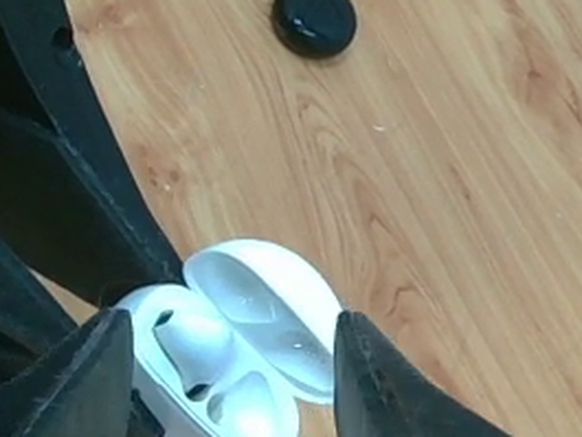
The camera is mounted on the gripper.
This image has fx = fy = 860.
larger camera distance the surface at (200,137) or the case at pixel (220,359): surface at (200,137)
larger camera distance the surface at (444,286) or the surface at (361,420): surface at (444,286)
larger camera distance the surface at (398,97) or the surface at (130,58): surface at (398,97)
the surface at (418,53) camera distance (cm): 51.8
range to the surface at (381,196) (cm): 46.1
